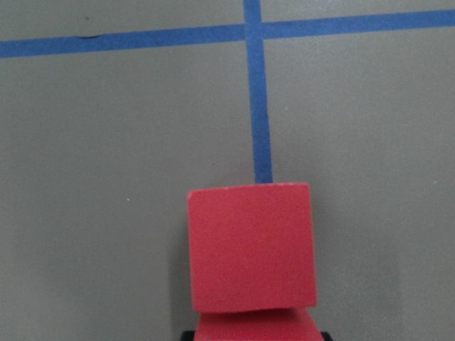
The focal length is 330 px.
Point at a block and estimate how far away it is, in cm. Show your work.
Pixel: (252, 252)
Opposite edges: (247, 185), (255, 310)
Size in the image = sqrt((255 - 247)**2 + (310 - 185)**2) = 125 px
Real size ~ 5.0 cm
Distance from the camera = focal length * real size / size in the image = 330 * 5.0 / 125 = 13.2 cm
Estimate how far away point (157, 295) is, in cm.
18.0
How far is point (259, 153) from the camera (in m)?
0.185
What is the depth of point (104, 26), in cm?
19.1
